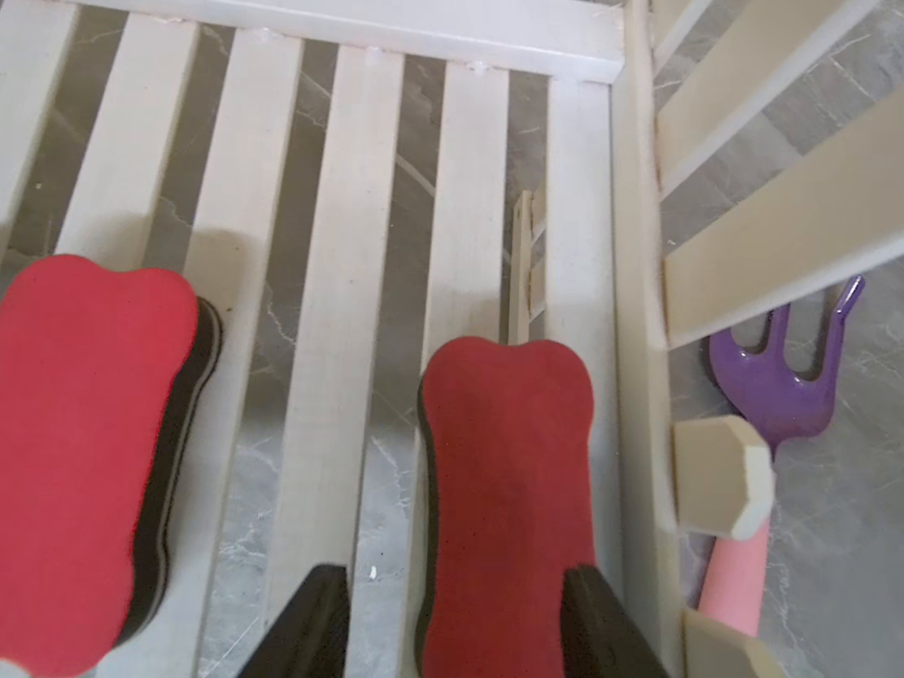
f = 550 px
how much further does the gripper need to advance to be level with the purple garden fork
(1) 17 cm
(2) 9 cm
(1)
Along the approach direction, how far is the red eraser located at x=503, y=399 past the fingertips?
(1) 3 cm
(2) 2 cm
(1)
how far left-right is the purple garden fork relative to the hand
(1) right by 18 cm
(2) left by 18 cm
(1)
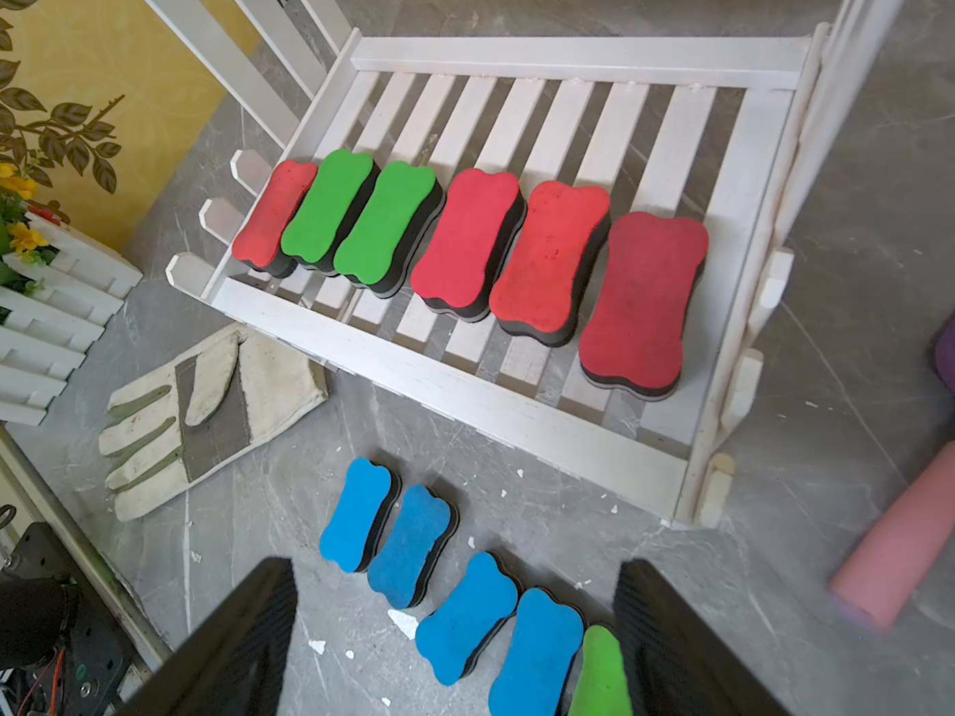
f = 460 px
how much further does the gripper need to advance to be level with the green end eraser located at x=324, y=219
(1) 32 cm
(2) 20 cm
(2)
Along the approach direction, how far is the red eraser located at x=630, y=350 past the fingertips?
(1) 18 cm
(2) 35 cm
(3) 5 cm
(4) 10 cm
(4)
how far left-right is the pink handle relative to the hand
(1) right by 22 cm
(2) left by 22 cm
(1)
